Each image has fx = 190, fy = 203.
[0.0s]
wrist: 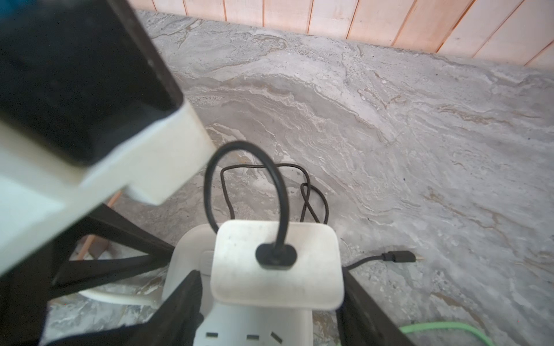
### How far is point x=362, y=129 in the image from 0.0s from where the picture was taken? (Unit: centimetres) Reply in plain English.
About 21.7 centimeters from the camera.

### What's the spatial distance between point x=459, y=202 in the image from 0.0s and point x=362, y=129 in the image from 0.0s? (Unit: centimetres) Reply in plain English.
Straight line: 10.7 centimeters.

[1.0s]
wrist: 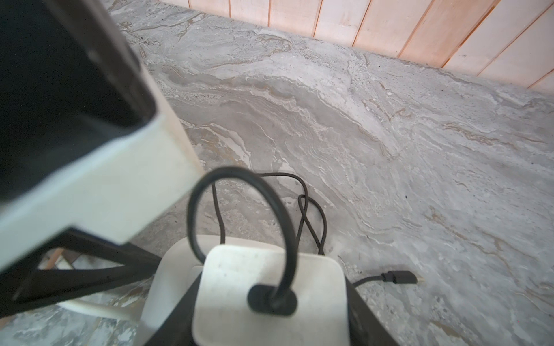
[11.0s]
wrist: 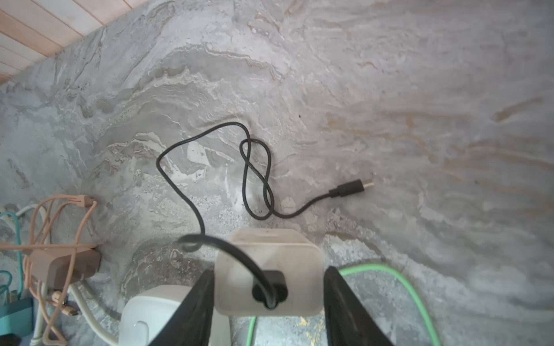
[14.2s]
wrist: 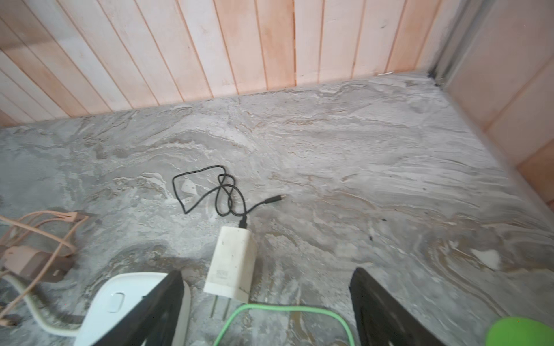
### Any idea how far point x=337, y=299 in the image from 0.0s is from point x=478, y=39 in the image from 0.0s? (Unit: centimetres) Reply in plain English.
About 40.9 centimeters.

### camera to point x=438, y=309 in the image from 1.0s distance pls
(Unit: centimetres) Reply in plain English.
I'd estimate 14.5 centimeters.

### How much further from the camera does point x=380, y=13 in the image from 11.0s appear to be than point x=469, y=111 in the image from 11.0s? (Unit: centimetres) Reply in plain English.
Around 2.9 centimeters deeper.

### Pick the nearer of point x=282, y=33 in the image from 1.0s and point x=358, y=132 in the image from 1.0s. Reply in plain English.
The nearer one is point x=358, y=132 in the image from 1.0s.

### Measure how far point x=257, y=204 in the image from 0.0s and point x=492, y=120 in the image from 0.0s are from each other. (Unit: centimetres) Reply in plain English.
Approximately 27.9 centimeters.

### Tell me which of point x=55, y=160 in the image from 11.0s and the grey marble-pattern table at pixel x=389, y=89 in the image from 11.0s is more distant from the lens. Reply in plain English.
The farther one is point x=55, y=160 in the image from 11.0s.

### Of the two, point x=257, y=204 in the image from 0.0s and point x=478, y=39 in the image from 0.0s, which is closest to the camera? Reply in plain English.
It looks like point x=257, y=204 in the image from 0.0s is nearer.

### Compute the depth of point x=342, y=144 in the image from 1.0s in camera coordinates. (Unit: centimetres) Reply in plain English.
It's roughly 20.6 centimeters from the lens.

